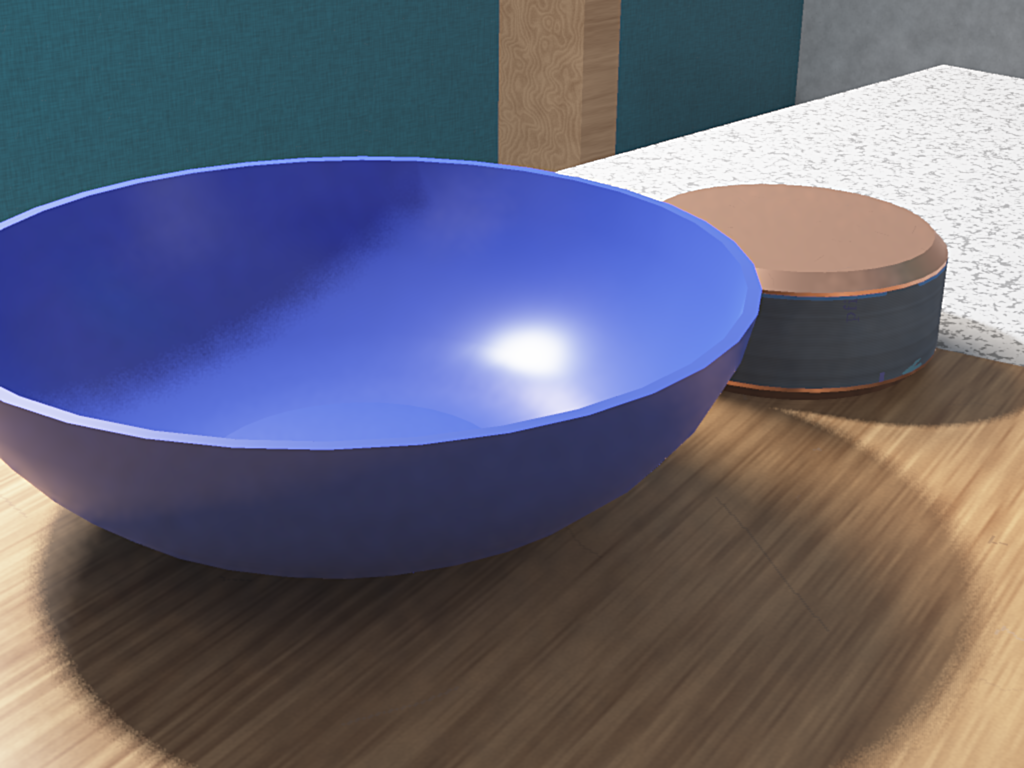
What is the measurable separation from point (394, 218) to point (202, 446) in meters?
0.169

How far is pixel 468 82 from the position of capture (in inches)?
137.70

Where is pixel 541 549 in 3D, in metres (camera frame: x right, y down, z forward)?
(0.006, 0.035, 0.327)

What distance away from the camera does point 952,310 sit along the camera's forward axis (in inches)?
18.12

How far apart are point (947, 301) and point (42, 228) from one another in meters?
0.264

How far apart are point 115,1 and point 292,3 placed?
40.2 cm

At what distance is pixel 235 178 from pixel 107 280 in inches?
1.78

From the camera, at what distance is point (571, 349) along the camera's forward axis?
1.260ft

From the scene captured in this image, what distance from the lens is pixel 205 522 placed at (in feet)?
0.877

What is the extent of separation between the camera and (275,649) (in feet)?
0.957

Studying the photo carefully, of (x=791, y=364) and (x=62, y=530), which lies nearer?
(x=62, y=530)

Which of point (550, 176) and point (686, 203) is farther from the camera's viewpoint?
point (686, 203)

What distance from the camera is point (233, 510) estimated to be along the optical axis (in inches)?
10.34

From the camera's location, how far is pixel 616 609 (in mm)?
306

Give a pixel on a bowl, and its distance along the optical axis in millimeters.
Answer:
(358, 354), 399 millimeters

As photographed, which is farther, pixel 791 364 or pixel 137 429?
pixel 791 364

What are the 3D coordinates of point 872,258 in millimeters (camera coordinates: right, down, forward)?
(92, -32, 394)

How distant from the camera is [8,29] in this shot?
268.8 cm
